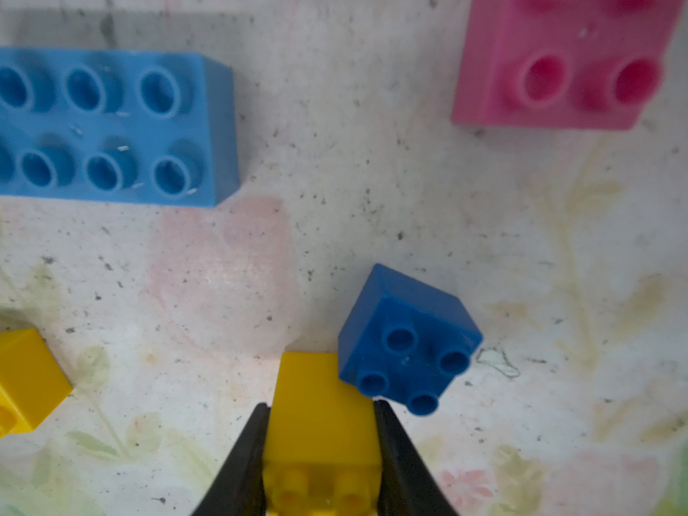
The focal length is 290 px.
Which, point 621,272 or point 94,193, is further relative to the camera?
point 621,272

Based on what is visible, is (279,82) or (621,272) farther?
(621,272)

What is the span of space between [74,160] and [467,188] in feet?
0.342

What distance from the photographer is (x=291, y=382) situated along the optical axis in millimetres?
99

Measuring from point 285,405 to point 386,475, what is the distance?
3.3cm

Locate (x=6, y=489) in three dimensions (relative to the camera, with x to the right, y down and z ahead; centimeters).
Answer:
(-18.6, 11.9, 14.7)

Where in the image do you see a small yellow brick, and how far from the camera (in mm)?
(322, 431), 84 mm

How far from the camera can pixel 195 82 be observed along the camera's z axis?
60 millimetres

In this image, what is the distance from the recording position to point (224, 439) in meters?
0.131

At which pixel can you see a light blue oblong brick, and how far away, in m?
(84, 127), 0.062 m

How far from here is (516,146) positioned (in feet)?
0.280

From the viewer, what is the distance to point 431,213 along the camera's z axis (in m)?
0.092

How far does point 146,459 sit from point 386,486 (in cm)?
12.8

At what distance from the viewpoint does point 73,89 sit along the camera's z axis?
5.7 centimetres

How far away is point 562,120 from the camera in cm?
6.5

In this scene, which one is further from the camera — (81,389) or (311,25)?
(81,389)

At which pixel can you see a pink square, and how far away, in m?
(569, 63), 0.057 m

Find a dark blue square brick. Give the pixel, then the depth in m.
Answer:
[410, 340], 0.082 m

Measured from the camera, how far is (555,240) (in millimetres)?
96

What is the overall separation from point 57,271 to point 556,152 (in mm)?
167

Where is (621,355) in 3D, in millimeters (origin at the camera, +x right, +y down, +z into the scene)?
(97, 32, 114)
